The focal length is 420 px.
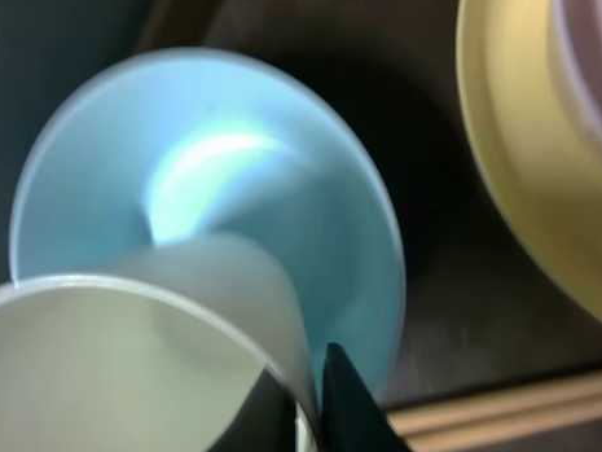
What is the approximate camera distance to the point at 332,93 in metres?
0.146

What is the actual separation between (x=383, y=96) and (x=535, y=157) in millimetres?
51

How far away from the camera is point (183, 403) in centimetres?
12.9

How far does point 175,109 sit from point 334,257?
70 mm

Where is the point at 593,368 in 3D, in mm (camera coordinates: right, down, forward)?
(92, 45, 131)

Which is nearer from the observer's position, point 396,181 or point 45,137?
point 45,137

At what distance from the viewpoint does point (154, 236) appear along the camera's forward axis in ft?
0.531

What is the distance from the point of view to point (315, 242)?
147 mm

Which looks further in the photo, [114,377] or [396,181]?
[396,181]

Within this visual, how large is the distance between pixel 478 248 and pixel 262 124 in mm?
81

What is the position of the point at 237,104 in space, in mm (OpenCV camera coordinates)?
(-19, -37, 126)

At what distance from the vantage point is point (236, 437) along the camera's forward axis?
0.061 meters

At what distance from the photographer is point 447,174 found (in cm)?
13.9

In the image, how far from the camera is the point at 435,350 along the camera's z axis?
0.144 m

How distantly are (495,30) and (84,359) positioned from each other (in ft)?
0.496

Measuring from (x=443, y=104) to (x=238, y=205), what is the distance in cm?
7.8

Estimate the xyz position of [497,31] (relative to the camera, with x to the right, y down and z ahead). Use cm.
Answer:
(5.8, -5.7, 12.3)

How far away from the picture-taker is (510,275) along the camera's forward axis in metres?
0.136

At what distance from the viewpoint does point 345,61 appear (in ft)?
0.473

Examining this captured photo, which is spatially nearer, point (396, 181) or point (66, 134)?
point (66, 134)
